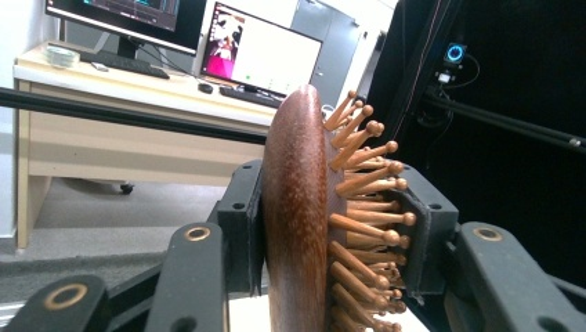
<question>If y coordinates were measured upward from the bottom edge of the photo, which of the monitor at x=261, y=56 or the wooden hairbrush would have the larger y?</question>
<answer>the monitor</answer>
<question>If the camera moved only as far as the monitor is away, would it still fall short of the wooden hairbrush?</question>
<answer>no</answer>
